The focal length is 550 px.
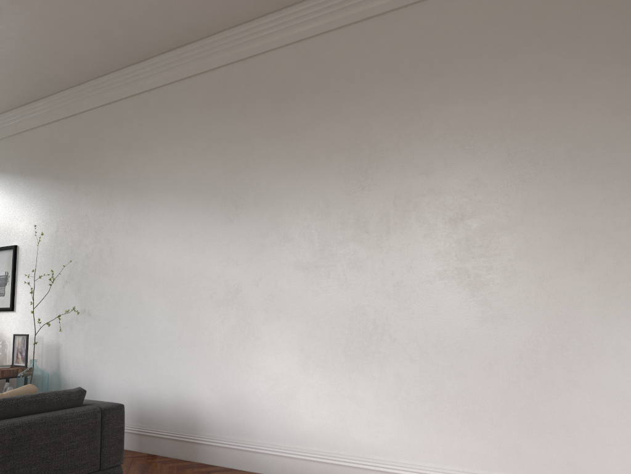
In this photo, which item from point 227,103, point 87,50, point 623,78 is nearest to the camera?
point 623,78

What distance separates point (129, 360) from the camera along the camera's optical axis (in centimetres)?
552

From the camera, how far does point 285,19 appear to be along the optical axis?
4817 mm

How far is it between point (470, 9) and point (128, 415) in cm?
476

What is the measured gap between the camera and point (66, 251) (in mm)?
6250

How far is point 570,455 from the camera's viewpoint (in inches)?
132

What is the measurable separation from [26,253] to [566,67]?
6170 mm

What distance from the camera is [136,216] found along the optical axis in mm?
5671

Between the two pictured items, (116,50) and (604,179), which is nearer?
(604,179)

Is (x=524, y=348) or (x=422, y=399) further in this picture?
(x=422, y=399)

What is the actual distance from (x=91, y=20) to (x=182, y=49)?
2.85 ft

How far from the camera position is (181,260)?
17.3 ft

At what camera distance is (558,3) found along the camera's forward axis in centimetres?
363

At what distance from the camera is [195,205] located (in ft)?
17.2

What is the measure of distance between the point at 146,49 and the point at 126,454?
3998 mm

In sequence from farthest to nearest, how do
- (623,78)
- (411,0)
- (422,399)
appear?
(411,0) > (422,399) > (623,78)

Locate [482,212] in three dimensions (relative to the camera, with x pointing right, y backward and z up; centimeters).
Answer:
(115, -377, 25)

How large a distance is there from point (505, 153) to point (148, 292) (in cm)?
361

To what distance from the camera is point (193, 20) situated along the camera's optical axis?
5022 mm

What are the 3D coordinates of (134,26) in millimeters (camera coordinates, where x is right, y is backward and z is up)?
(-1694, -5116, 2082)

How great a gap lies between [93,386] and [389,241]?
3668mm

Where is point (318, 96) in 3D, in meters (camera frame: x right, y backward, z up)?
(0.02, -4.59, 1.28)
